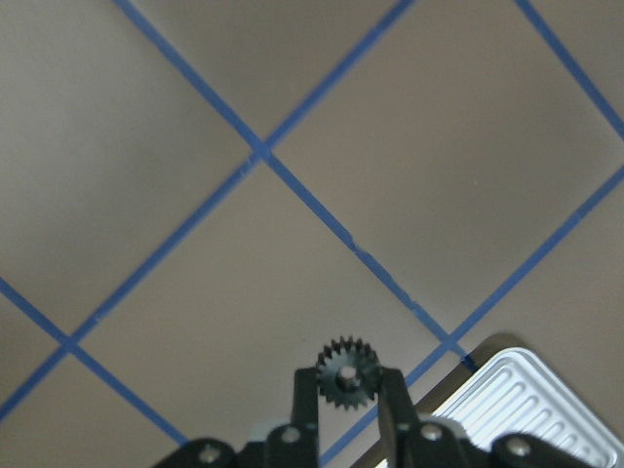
Could you tell me the width of the gear at (347, 366)?
=> 0.021m.
Tell me the distance from the camera to the gear at (347, 366).
=> 0.157m.
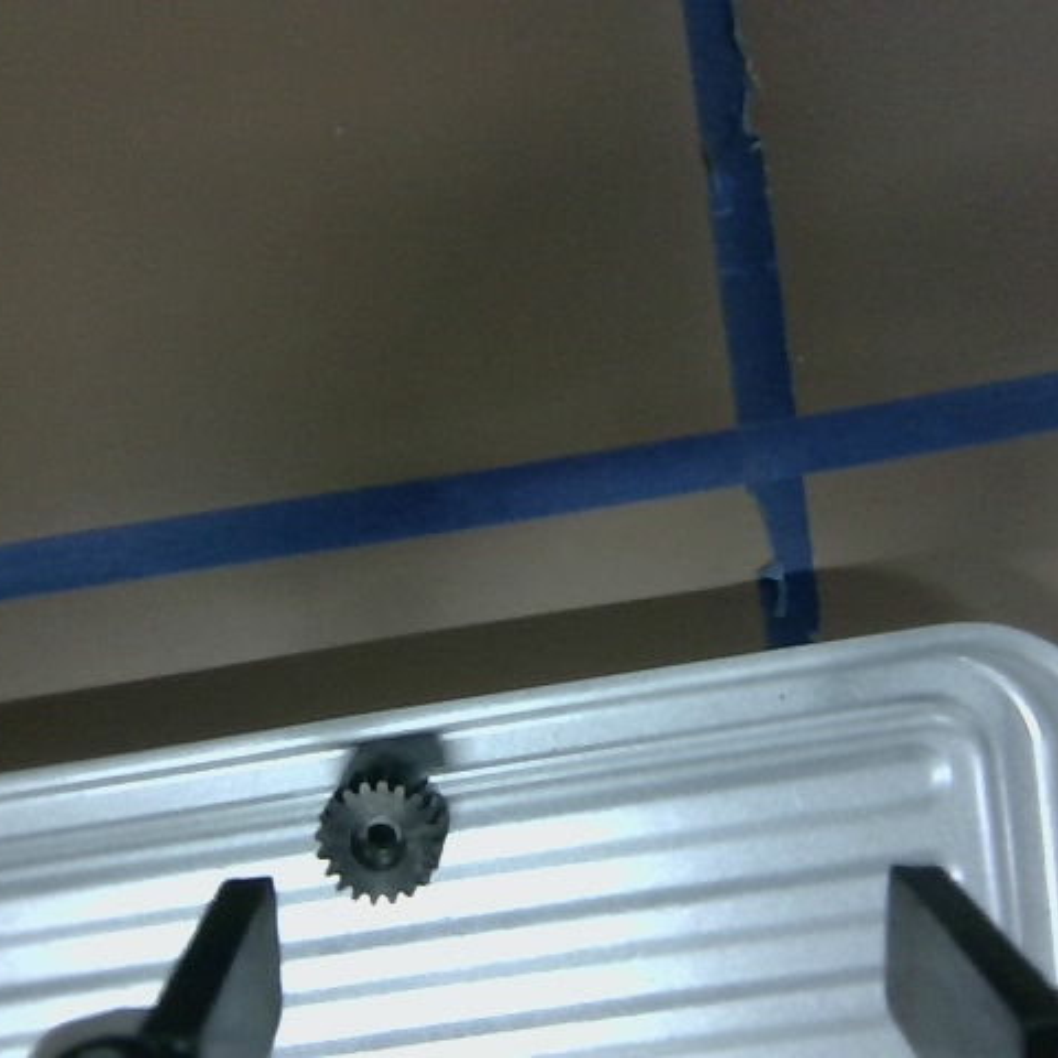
Tell me the distance from the camera to the gear at (380, 836).
=> 0.175m.
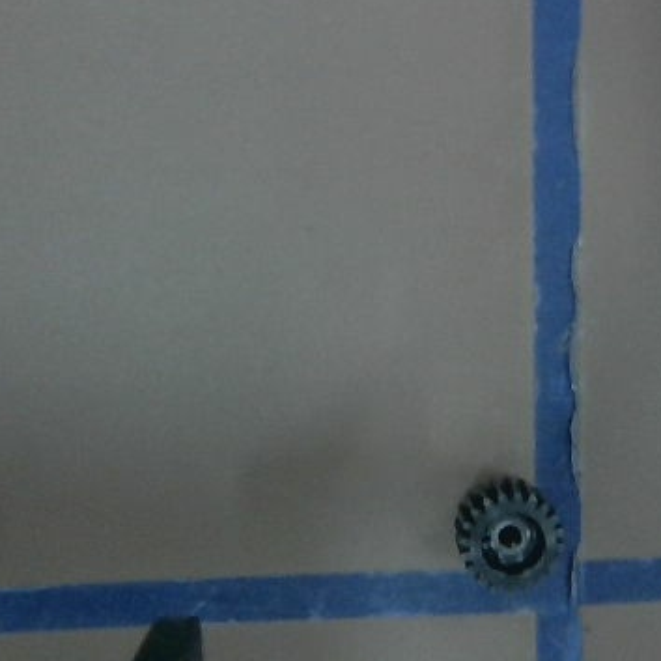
Tell me the distance from the camera to the gear at (506, 527).
=> 0.183m.
